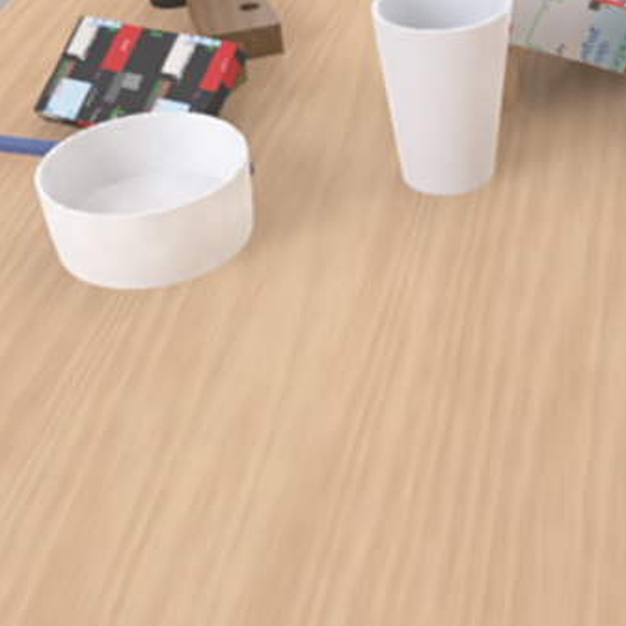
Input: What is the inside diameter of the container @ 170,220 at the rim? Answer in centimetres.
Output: 11.5
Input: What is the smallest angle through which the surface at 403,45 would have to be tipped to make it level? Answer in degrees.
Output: 83
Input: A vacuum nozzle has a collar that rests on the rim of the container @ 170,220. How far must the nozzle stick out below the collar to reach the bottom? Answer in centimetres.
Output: 3.9
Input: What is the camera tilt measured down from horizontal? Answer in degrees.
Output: 36
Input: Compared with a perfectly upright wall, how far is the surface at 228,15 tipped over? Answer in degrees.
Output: 90
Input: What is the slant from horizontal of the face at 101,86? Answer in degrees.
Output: 34
